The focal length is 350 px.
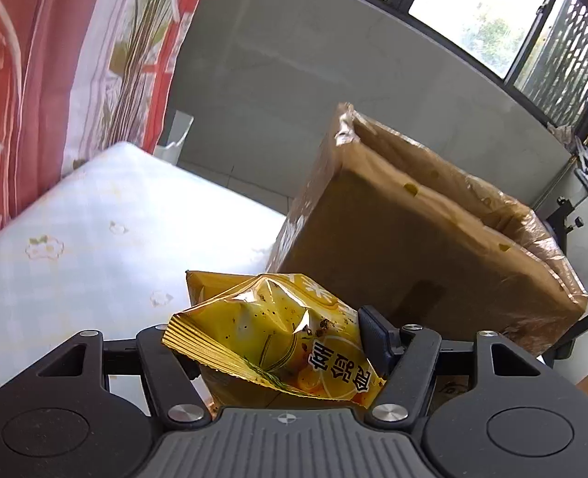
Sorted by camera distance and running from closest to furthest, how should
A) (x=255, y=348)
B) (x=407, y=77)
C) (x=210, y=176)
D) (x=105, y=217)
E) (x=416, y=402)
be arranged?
(x=416, y=402), (x=255, y=348), (x=105, y=217), (x=407, y=77), (x=210, y=176)

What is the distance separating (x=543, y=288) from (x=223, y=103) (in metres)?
1.45

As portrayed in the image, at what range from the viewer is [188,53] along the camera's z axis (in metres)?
1.28

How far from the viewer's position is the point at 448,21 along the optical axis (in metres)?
1.33

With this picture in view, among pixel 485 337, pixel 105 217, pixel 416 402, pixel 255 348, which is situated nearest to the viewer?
pixel 416 402

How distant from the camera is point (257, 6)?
1175mm

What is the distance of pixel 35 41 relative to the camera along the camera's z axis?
9.83 inches

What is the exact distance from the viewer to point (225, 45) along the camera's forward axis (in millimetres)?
1271

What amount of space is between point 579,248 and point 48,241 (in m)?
2.18

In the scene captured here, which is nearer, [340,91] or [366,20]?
[366,20]

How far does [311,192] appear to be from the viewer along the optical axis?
0.945ft

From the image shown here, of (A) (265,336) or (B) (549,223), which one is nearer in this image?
(A) (265,336)

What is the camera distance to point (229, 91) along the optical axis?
1398 millimetres

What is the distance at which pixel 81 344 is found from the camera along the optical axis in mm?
82

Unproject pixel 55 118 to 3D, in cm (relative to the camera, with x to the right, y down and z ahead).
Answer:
(-32.8, -16.4, 37.1)

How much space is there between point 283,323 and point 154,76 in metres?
0.68

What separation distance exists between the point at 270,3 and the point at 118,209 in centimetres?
119.6

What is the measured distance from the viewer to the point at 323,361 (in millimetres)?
115

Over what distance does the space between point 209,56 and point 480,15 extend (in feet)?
4.44

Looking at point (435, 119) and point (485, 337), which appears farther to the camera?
point (435, 119)

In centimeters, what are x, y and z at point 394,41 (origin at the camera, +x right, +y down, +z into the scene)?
(43.9, -84.4, 127.2)

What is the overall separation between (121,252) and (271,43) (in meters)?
1.24

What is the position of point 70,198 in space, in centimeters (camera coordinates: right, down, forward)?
(-29.6, -5.2, 38.8)
